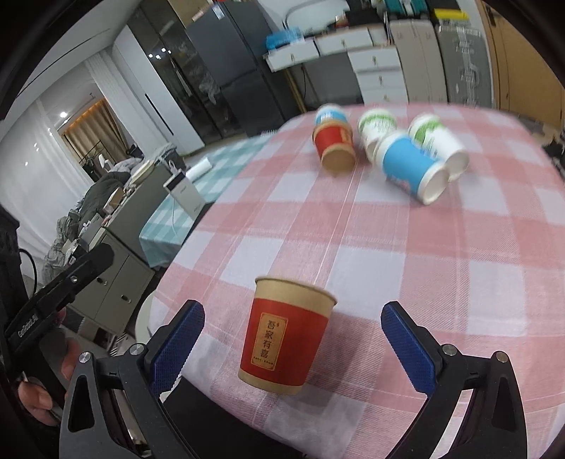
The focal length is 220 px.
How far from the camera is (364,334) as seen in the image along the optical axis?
0.175 meters

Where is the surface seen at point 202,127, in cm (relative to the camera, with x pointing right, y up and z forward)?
(-124.1, 163.4, 257.9)

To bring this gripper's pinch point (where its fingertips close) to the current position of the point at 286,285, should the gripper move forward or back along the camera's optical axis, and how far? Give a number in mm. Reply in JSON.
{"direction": "forward", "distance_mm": 25}

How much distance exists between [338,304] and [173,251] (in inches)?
26.71

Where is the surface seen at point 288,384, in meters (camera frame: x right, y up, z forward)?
(-0.002, -0.103, 0.134)

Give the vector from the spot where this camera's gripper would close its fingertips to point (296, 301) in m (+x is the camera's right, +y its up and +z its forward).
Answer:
(0.003, -0.005, 0.021)

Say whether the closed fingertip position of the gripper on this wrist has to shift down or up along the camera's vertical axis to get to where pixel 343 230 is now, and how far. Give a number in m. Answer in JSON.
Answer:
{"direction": "up", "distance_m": 0.052}

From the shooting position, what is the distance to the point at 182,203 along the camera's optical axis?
1.951ft

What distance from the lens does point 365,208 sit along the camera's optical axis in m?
0.268

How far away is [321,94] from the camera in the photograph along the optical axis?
1970mm

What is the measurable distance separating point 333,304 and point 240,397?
137mm

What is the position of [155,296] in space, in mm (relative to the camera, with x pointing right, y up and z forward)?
(-248, -97, 334)

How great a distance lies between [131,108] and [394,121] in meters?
3.818

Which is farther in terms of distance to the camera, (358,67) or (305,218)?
(358,67)

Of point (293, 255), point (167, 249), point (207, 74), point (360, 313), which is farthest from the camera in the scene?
point (207, 74)

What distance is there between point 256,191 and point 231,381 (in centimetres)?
32.5

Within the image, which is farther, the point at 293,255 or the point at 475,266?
the point at 293,255

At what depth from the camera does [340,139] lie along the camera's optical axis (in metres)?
0.303

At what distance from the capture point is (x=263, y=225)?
329mm

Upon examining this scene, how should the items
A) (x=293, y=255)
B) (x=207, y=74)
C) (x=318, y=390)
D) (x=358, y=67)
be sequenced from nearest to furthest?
(x=318, y=390), (x=293, y=255), (x=358, y=67), (x=207, y=74)

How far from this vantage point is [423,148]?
208 mm

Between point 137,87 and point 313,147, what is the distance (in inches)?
147.93

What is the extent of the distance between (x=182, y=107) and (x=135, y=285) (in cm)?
263.5

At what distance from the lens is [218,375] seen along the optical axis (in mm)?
199

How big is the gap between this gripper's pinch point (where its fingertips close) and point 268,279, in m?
0.038

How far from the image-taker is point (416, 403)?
0.116 m

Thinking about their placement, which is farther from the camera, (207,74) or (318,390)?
(207,74)
